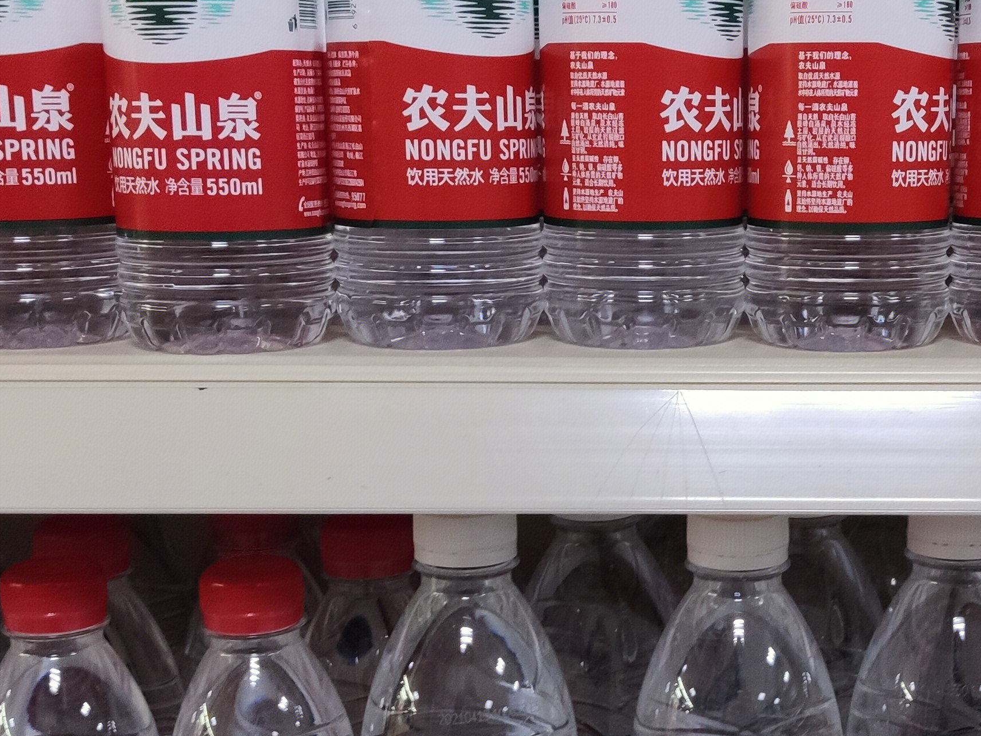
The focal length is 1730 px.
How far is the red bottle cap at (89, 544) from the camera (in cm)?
64.3
